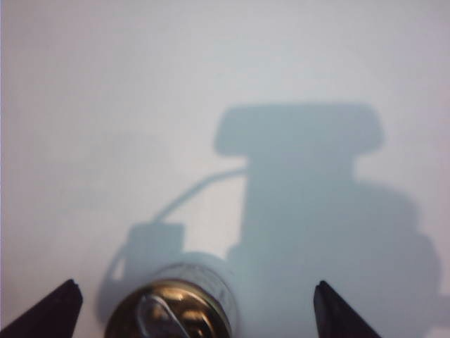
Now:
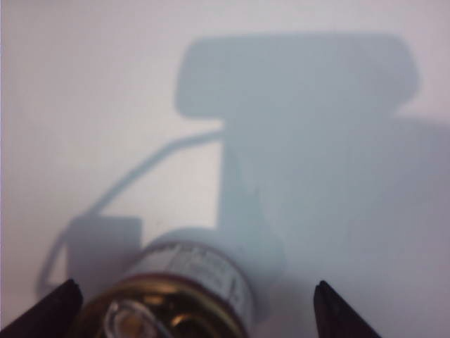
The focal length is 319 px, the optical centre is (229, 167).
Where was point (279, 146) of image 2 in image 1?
[258, 194]
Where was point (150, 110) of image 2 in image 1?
[169, 167]
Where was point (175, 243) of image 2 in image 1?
[183, 264]
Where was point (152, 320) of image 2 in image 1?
[168, 311]
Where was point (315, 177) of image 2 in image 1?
[282, 217]
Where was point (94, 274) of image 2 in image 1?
[119, 288]
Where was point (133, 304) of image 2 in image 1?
[156, 299]
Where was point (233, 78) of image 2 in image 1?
[227, 148]
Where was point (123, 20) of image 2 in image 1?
[153, 107]
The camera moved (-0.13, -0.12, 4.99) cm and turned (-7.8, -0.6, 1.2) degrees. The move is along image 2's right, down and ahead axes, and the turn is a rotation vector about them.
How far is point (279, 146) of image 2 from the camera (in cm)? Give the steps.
Same point in image 1: (258, 194)
Lens distortion: small
Corrected for the turn = (258, 194) rotated by (7.8, 0.6, -1.2) degrees = (261, 150)
Parallax in x = 261 - 279 = -18 px
Pixels from centre = 261 - 229 = 32 px
Depth = (focal length × move right - pixels from centre × move ahead) / parallax = (319 × (-0.13) - 32 × 4.99) / (-18) = (-41.47 - 159.68) / (-18) = -201.15 / (-18) = 11.2 cm
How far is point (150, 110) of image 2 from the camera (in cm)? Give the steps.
Same point in image 1: (169, 167)
Lens distortion: small
Corrected for the turn = (169, 167) rotated by (7.8, 0.6, -1.2) degrees = (171, 125)
Parallax in x = 171 - 150 = 21 px
Pixels from centre = 171 - 229 = -58 px
Depth = (focal length × move right - pixels from centre × move ahead) / parallax = (319 × (-0.13) - (-58) × 4.99) / 21 = (-41.47 - (-289.42)) / 21 = 247.95 / 21 = 11.8 cm
